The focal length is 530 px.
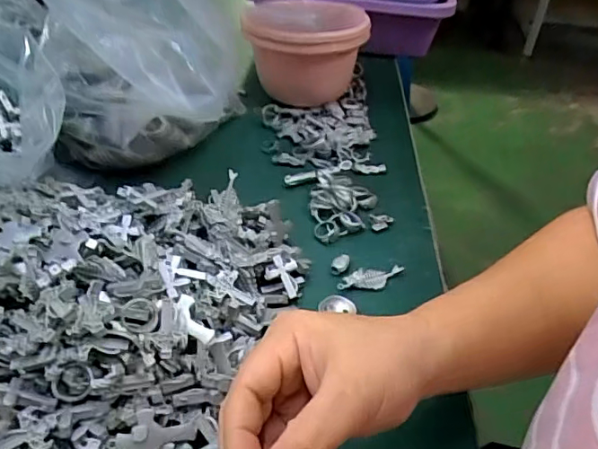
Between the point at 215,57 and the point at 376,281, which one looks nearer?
the point at 376,281

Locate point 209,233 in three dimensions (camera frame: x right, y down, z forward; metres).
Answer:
(-0.069, 0.007, 0.419)

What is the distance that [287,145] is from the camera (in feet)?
1.896

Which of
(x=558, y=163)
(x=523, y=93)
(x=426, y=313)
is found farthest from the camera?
(x=523, y=93)

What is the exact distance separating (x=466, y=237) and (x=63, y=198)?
4.364ft

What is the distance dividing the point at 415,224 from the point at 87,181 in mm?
325

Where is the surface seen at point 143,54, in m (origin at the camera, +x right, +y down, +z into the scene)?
(-0.133, -0.146, 0.463)

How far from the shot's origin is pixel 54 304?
318 mm

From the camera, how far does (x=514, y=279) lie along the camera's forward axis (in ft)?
1.036

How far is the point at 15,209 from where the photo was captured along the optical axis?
390mm

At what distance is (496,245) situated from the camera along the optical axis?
1.578 meters

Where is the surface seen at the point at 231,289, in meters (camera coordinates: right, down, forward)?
(-0.047, 0.046, 0.377)

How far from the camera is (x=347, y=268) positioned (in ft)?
1.428

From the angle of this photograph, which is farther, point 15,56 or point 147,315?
point 15,56

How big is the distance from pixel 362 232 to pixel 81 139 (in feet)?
0.906

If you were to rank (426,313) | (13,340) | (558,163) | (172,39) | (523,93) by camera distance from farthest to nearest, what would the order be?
(523,93), (558,163), (172,39), (13,340), (426,313)

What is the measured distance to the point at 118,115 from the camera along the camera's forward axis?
0.487 meters

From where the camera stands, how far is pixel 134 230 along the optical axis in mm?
397

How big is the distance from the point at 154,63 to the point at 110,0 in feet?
0.303

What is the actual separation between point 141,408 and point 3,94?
1.089ft

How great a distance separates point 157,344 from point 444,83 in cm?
184.1

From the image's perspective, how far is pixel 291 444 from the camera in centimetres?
22.6

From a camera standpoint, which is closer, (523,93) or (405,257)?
(405,257)
